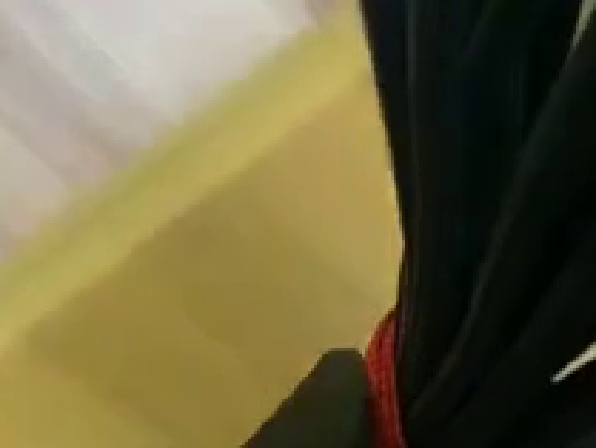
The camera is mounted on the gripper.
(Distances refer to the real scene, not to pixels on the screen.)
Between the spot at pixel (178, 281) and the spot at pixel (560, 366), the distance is 88mm.
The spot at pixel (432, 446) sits 84mm from the camera.
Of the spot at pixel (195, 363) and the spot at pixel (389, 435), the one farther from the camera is the spot at pixel (195, 363).
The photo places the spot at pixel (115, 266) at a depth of 150mm.
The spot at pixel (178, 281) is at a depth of 152mm.
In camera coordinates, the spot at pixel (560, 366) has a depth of 73mm.
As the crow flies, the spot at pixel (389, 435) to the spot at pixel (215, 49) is 84mm.
